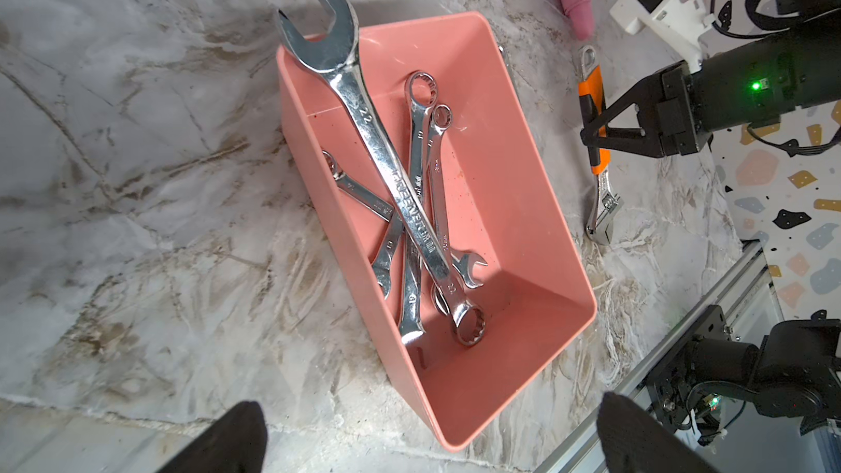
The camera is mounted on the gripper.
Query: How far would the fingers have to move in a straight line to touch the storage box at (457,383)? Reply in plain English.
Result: The gap is 170 mm.
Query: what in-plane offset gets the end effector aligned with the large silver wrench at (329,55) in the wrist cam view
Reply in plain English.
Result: Shift it 55 mm to the left and 76 mm up.
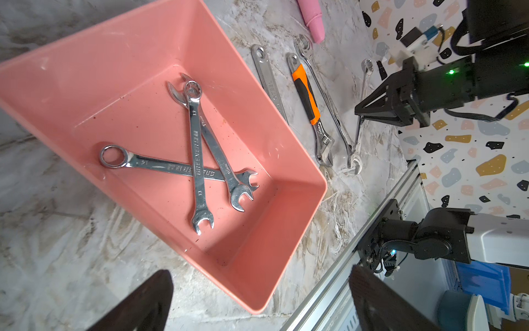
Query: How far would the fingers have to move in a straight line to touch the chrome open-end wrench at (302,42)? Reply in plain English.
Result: The gap is 393 mm.
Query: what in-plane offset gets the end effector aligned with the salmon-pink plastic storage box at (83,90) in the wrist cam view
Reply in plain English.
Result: Shift it 142 mm to the left and 76 mm up.
